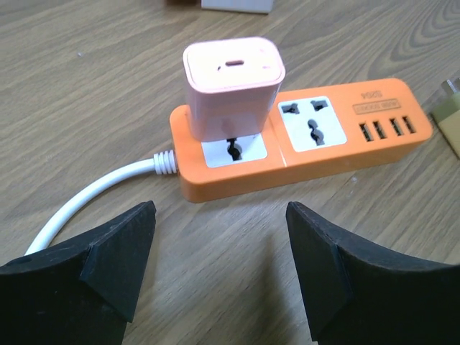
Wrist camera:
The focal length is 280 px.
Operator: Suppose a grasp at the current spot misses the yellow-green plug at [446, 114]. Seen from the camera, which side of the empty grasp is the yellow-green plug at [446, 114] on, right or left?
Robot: right
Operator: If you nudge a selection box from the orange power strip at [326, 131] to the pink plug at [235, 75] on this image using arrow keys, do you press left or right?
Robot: left
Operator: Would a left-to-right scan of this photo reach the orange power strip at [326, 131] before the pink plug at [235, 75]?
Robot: no
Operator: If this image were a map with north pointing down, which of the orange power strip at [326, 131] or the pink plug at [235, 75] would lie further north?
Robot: the orange power strip
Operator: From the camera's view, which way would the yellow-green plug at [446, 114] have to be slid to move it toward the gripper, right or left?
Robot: left
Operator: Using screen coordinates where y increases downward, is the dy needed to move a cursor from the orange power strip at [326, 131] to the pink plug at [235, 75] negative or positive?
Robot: negative
